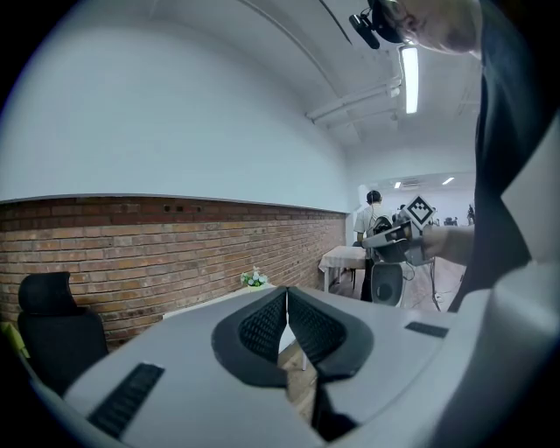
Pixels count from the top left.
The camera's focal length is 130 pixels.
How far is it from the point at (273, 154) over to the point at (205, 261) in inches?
about 40.1 in
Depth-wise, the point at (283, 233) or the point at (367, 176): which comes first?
the point at (283, 233)
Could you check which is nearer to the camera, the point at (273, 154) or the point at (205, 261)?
the point at (205, 261)
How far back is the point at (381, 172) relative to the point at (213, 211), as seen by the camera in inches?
about 65.0 in
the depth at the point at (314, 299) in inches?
about 3.3 in
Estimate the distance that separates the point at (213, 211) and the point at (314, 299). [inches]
about 36.4 in
